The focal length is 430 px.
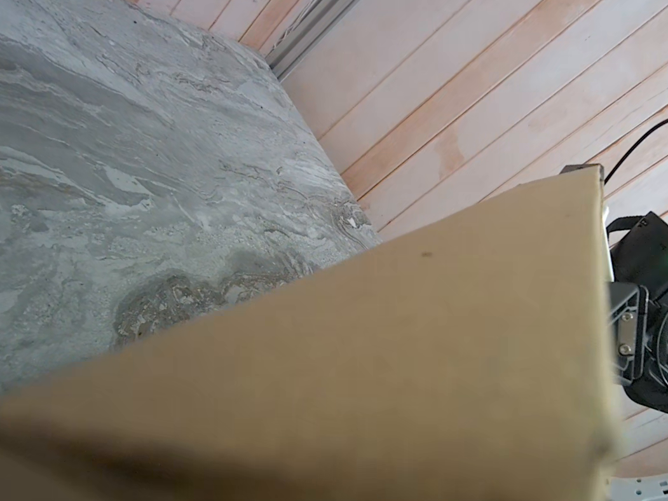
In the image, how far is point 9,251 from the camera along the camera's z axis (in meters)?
0.302

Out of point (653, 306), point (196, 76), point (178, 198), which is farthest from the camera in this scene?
point (196, 76)

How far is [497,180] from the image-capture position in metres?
0.727

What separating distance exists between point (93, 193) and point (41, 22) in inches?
6.57

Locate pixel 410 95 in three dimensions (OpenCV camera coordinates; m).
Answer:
(0.140, -0.253, 0.761)

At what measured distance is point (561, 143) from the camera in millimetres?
674

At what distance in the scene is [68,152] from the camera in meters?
0.377

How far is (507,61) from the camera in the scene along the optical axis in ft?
2.253

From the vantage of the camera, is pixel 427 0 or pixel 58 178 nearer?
pixel 58 178

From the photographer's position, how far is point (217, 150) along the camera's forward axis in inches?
20.80

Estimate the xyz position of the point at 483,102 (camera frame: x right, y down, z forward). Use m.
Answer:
(0.258, -0.237, 0.714)

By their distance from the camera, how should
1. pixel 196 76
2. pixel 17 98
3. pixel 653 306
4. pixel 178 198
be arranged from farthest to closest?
pixel 196 76 → pixel 178 198 → pixel 17 98 → pixel 653 306

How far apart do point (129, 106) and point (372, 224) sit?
1.316 feet

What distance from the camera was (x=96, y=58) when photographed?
462mm

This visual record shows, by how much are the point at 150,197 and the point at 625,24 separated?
694mm

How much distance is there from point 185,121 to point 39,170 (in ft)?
0.608

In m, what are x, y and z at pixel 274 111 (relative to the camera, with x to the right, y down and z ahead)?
(-0.082, -0.194, 0.698)

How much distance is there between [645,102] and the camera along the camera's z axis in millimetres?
611

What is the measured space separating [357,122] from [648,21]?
1.626ft

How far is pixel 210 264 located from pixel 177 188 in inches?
3.03

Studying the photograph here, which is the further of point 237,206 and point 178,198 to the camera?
point 237,206

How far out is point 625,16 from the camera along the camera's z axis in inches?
23.79
